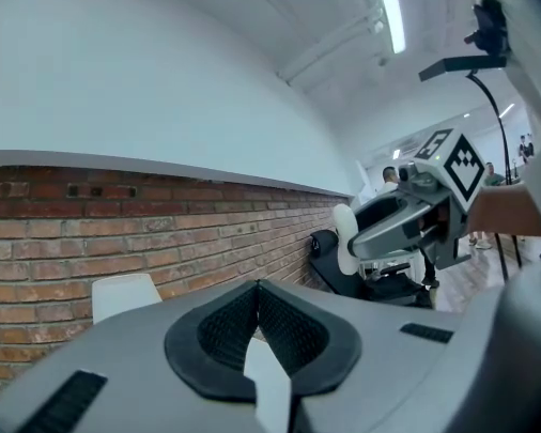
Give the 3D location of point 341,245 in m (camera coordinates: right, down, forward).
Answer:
(0.085, 0.035, 0.186)

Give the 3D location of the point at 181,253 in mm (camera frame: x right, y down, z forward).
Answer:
(-317, 138, 522)

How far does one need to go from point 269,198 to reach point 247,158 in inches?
13.36

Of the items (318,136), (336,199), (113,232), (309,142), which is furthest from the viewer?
(336,199)

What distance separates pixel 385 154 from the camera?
501.8cm

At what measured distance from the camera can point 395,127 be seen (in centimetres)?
227.0

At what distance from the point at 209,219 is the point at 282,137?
0.782m

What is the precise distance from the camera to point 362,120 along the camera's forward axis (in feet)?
8.258

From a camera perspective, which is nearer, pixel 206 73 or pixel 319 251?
pixel 206 73

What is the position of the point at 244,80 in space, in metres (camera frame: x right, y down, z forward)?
(-0.163, -0.913, 0.869)

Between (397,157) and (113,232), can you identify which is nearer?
(113,232)

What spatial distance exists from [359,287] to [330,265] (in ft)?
1.008

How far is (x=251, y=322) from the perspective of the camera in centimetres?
9.6

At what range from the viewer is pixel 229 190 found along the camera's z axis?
75.4 cm

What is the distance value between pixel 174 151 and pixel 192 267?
0.413 metres

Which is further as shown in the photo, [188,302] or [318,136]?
[318,136]

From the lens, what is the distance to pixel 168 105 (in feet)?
1.420

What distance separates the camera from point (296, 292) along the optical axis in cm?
9.0

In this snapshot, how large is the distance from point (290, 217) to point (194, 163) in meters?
0.768

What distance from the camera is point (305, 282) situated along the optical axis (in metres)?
1.093

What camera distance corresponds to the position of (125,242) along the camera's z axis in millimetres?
387

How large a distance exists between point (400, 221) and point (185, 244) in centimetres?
60.4

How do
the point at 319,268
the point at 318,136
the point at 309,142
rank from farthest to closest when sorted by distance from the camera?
1. the point at 318,136
2. the point at 309,142
3. the point at 319,268
